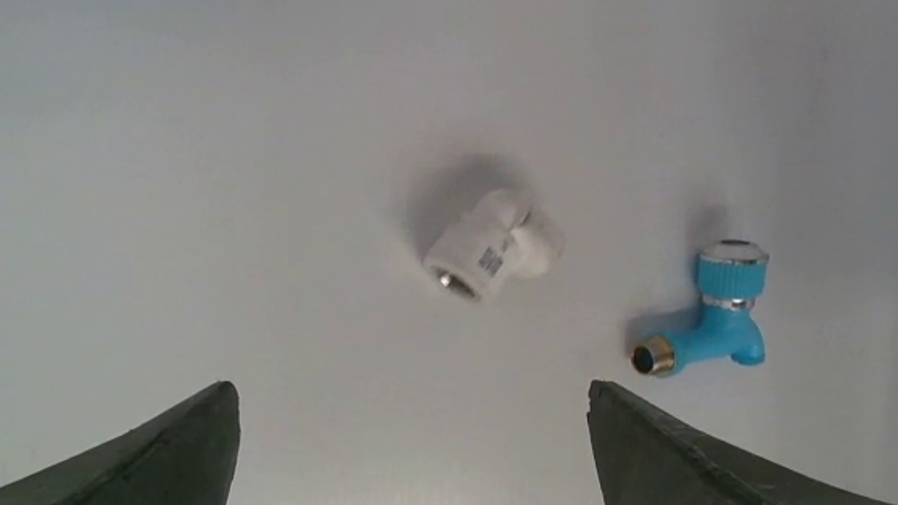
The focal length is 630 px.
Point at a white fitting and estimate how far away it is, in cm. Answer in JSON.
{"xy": [501, 240], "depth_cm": 28.2}
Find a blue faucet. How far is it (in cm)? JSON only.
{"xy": [733, 264], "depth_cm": 36.0}
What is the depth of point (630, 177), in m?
0.357
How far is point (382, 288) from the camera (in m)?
0.296
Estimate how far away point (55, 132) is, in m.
0.230
